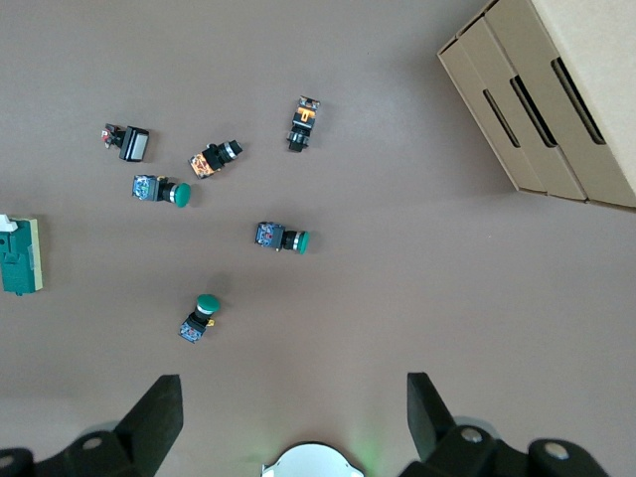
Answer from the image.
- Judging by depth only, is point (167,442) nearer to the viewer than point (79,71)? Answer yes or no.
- Yes
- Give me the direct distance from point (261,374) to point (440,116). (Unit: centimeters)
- About 51.4 cm apart.
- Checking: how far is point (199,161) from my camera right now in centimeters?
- About 56.9 cm from the camera.
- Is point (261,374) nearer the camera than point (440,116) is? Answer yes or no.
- No
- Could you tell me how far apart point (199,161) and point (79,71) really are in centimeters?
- It comes to 22.7 cm.
